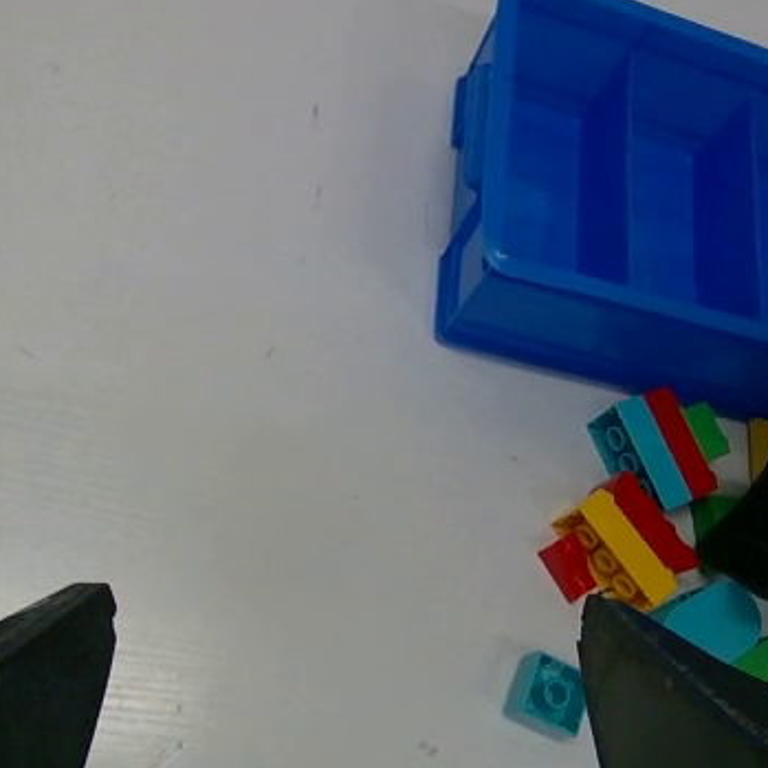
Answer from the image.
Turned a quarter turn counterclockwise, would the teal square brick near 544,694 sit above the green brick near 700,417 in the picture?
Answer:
No
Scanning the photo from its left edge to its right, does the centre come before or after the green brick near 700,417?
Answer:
Before
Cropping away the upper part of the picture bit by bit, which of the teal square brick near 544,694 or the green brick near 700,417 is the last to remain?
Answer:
The teal square brick
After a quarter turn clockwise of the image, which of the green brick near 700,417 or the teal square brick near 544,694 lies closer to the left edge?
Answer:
The teal square brick
